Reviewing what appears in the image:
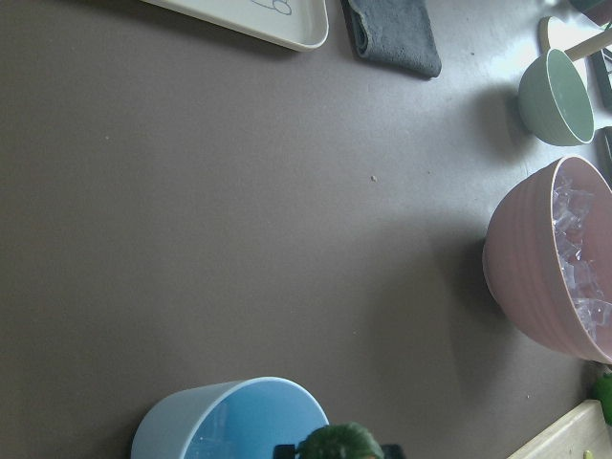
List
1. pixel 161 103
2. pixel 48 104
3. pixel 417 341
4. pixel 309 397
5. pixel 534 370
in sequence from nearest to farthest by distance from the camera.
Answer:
pixel 309 397
pixel 48 104
pixel 161 103
pixel 417 341
pixel 534 370

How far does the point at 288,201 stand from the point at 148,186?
0.333 ft

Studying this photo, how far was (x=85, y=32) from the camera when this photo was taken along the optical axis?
0.258 metres

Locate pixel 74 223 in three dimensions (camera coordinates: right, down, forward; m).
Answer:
(-0.122, -0.005, 0.233)

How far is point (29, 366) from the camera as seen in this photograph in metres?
0.207

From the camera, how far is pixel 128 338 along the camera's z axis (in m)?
0.237

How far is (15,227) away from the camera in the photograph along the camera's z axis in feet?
0.708

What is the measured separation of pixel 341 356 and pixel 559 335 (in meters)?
0.194

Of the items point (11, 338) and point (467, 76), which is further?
point (467, 76)

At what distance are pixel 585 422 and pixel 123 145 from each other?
57.9 centimetres

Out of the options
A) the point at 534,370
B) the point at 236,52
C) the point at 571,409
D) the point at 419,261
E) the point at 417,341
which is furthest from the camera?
the point at 571,409

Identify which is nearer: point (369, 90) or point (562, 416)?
point (369, 90)

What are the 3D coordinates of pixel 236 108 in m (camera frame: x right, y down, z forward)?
(-0.049, -0.087, 0.314)

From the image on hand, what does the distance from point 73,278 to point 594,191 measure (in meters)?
0.502

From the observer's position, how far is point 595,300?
47.5cm

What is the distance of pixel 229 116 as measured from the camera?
0.308 meters

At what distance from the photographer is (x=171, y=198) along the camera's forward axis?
0.269 metres

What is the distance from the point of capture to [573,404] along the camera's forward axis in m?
0.526

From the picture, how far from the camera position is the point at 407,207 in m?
0.411

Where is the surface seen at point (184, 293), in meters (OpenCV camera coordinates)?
(-0.072, 0.036, 0.261)

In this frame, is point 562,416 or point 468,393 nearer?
point 468,393

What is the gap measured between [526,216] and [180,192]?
0.963ft

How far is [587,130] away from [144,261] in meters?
0.609
